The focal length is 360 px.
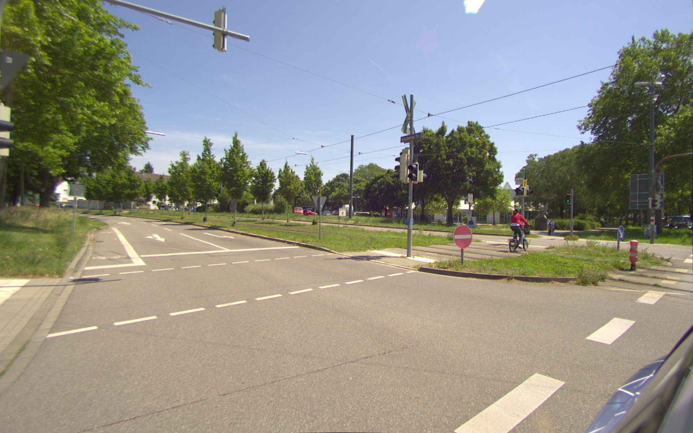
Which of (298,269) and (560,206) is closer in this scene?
(298,269)

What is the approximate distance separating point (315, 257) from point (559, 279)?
6.74 meters

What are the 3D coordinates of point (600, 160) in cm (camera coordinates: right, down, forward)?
(2488, -478, 3446)

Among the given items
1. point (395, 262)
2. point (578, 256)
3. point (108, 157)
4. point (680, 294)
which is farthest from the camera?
point (108, 157)

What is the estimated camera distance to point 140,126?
38.7 meters

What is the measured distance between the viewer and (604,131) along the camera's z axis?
36648 millimetres

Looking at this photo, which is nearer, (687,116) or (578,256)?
(578,256)

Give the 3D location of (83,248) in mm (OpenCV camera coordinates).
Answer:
(-9228, 1236, 12805)

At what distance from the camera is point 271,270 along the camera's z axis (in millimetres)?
8893

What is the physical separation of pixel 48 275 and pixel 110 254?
4.46 meters

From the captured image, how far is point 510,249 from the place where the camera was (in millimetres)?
14866

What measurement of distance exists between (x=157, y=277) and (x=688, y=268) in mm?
14404

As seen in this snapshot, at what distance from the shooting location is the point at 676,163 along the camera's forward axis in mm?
32380

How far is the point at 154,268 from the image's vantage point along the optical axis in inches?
363

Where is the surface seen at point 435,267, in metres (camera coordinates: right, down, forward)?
(2.35, 1.34, 9.02)

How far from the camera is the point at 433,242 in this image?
17.4 m

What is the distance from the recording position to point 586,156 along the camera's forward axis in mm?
37740

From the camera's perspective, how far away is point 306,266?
9694 millimetres

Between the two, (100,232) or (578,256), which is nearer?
(578,256)

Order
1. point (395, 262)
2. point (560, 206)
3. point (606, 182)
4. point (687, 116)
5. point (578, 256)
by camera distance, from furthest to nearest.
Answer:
point (560, 206), point (606, 182), point (687, 116), point (578, 256), point (395, 262)

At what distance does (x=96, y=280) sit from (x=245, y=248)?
672cm

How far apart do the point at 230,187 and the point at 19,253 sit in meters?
17.2

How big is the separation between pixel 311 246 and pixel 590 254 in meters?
10.5
